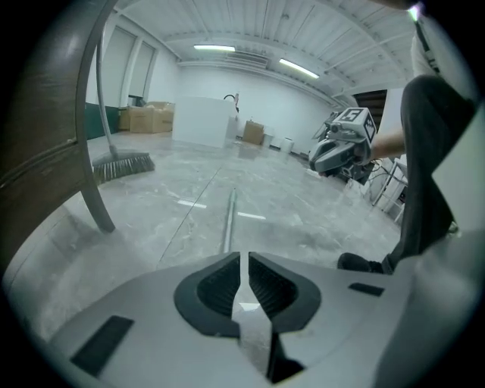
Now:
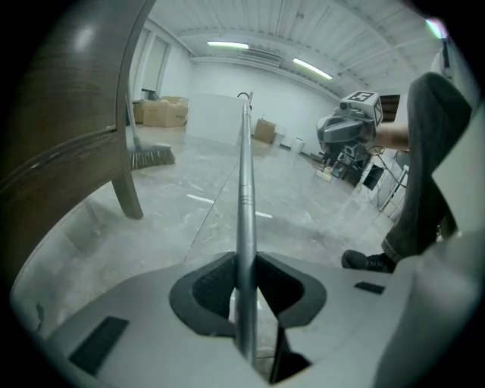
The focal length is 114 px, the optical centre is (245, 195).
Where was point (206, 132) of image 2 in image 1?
[192, 136]
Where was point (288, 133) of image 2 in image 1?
[277, 134]
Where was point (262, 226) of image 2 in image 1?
[243, 234]
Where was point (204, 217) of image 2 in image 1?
[177, 227]
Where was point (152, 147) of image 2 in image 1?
[130, 154]
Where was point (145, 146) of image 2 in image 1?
[122, 154]
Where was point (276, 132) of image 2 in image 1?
[265, 133]
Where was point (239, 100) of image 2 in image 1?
[225, 102]
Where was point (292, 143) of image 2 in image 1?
[281, 143]
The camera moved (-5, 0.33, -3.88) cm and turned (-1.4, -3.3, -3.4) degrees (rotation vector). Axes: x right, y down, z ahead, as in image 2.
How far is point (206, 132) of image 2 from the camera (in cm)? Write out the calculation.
In image 1: (192, 136)
Lens distortion: too large to triangulate
Depth by eye ≈ 135.1 cm
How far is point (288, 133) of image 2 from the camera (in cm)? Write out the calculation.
In image 1: (277, 134)
Lens distortion: too large to triangulate
Depth by eye ≈ 409.1 cm
